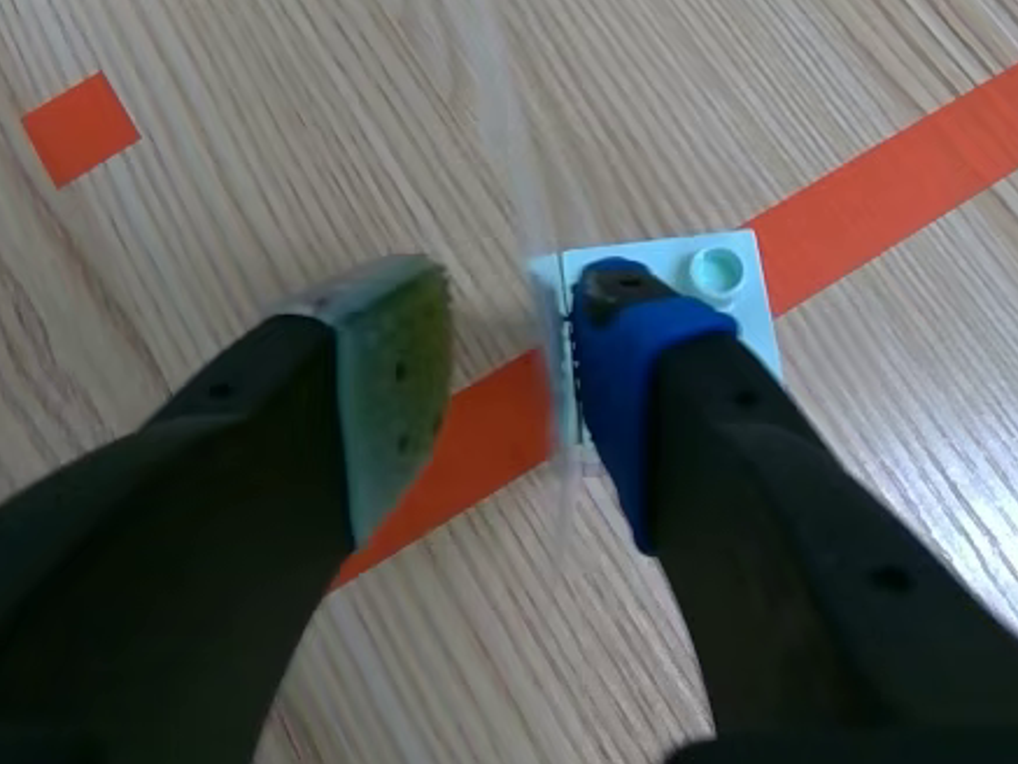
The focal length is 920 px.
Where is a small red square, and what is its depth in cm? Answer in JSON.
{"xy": [78, 129], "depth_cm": 20.0}
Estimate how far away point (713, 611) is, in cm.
8.9
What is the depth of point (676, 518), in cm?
10.1
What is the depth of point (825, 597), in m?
0.07
